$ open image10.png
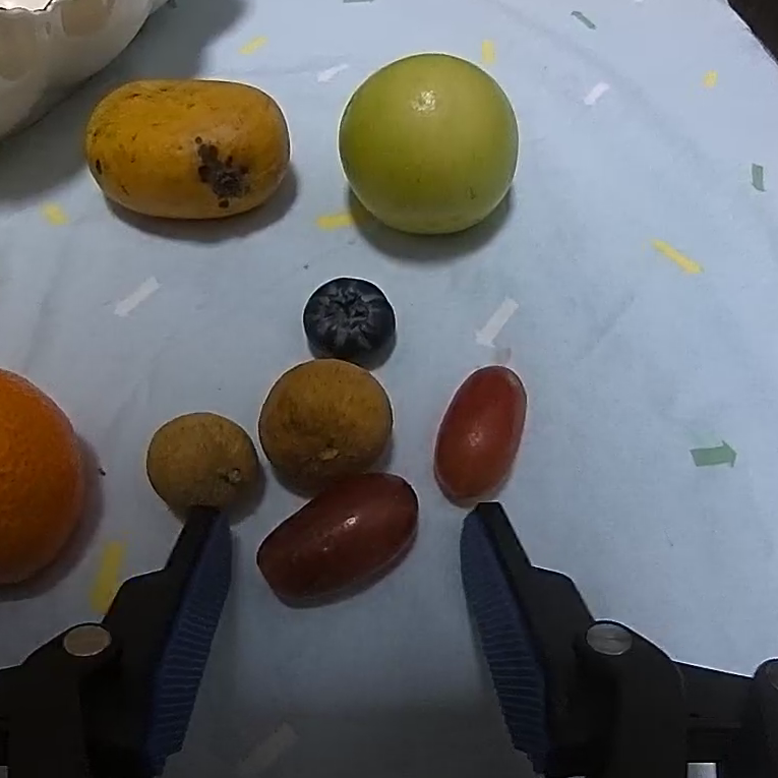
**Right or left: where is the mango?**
left

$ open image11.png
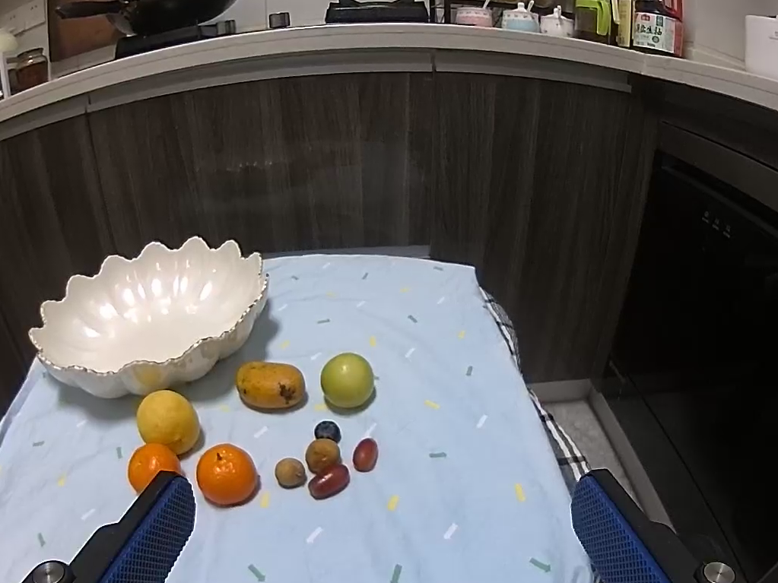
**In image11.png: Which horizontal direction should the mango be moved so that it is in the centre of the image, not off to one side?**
right

